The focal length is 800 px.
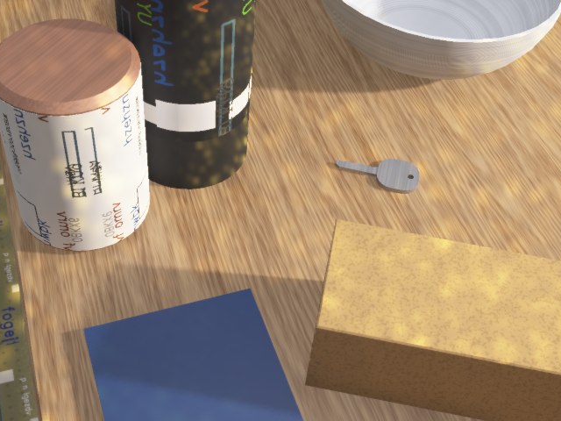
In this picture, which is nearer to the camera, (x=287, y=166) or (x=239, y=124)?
(x=239, y=124)

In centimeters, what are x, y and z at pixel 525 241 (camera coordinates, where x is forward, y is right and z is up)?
(48.7, 14.9, -1.9)

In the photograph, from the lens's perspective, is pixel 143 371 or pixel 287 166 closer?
pixel 143 371

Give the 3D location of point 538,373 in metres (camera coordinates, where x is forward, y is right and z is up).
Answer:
(0.364, 0.118, -0.074)

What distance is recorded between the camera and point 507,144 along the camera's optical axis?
1.786 feet

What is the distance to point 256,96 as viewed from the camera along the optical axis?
1.827 ft

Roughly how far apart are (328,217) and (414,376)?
132 millimetres

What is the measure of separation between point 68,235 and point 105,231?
2.0 centimetres

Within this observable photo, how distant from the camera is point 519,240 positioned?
1.597ft

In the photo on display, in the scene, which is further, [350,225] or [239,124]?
[239,124]

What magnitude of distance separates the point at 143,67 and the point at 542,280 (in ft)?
0.771

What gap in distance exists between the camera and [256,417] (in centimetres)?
39.0

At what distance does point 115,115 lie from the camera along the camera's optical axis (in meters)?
0.391

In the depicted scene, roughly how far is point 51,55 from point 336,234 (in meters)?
0.167

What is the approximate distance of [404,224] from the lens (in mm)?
488

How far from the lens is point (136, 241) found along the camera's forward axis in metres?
0.464

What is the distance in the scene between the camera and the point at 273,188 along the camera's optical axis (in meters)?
0.500
